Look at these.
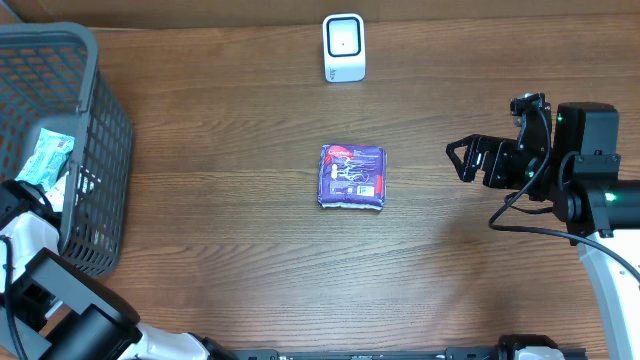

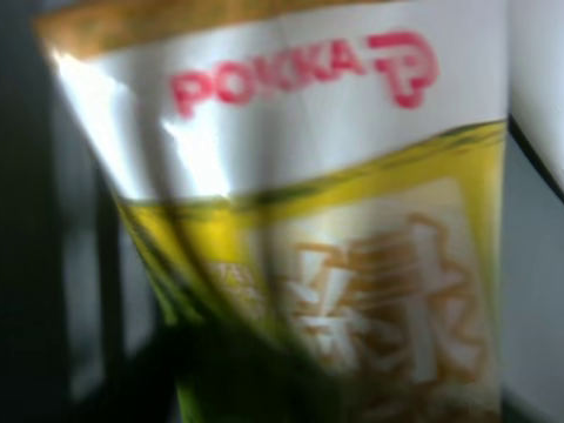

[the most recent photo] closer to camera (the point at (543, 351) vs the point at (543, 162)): the point at (543, 162)
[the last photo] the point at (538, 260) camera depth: 107mm
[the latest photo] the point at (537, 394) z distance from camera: 116mm
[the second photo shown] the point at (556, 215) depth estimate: 104mm
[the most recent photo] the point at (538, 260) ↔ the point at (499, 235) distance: 15mm
